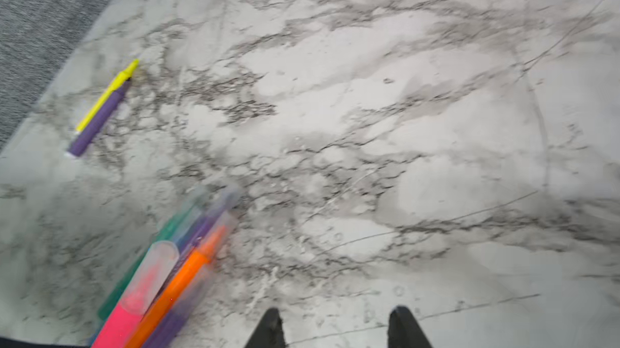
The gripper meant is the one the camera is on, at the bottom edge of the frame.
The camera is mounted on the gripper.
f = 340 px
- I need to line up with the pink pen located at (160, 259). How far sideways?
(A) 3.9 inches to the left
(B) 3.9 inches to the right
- A
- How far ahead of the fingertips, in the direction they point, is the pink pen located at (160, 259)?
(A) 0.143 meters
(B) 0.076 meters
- B
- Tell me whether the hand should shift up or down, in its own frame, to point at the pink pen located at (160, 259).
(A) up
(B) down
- B
